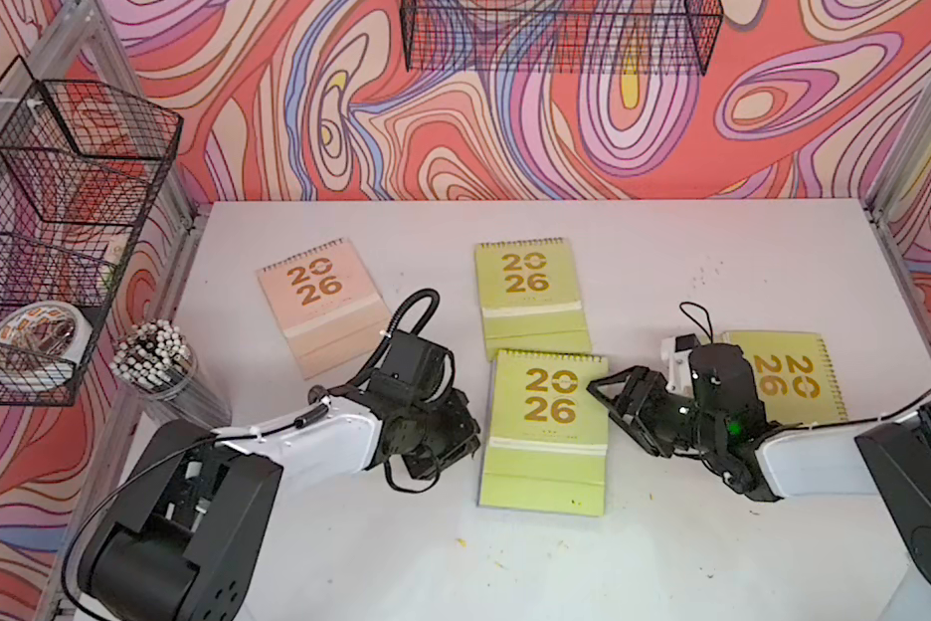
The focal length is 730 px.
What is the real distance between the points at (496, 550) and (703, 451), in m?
0.278
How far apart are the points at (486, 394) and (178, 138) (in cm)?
50.6
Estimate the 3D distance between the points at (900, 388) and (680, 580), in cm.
42.7
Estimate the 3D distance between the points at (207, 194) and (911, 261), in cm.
118.6
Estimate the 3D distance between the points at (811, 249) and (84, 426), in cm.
111.5
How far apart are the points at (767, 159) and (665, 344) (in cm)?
45.1
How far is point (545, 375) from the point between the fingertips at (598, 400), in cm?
7.7
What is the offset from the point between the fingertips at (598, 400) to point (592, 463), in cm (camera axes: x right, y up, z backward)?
-1.3, -7.2, 3.8
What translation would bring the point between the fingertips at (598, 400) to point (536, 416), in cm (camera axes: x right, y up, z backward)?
-8.1, -1.8, 1.4
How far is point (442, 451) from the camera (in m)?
0.833
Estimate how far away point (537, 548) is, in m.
0.870
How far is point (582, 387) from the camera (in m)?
0.957
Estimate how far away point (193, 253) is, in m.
1.184
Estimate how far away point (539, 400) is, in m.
0.952
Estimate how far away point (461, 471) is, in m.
0.924
